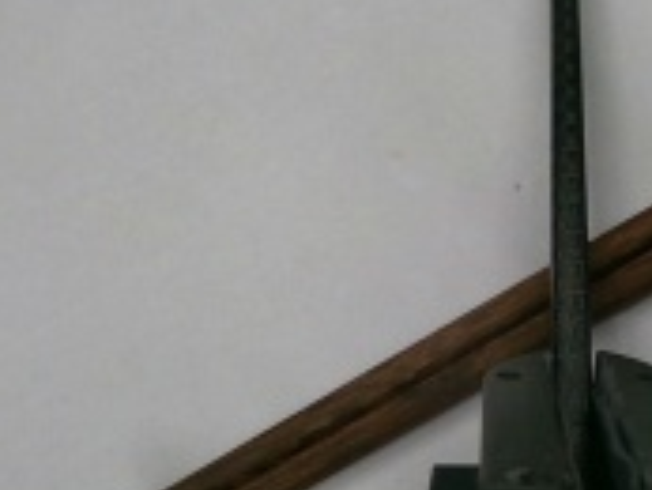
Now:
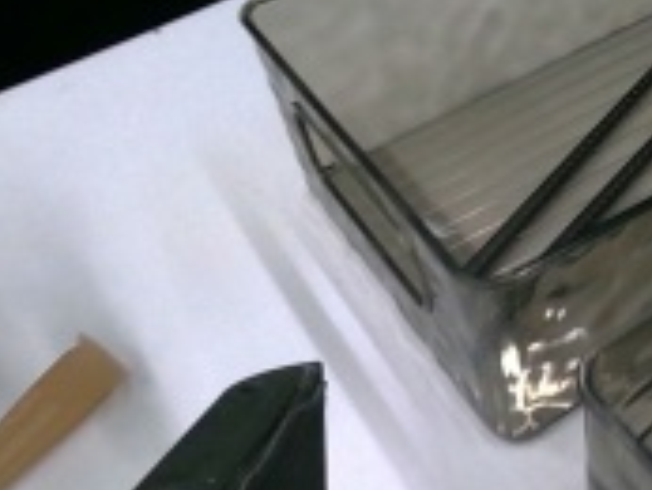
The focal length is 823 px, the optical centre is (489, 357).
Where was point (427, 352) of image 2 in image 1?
out of view
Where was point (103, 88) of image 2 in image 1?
out of view
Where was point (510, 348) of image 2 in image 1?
out of view
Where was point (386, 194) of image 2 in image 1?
out of view
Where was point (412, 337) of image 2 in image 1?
out of view
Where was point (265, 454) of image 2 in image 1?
on the gripper
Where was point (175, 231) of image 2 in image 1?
out of view
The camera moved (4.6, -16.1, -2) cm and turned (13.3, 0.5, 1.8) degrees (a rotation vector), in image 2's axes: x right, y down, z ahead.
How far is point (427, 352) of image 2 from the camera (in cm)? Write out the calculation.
Match in image 1: out of view, so can't triangulate
Depth by eye ≈ 27.5 cm
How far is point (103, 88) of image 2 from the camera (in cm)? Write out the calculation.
Match in image 1: out of view, so can't triangulate
Depth by eye ≈ 38.1 cm
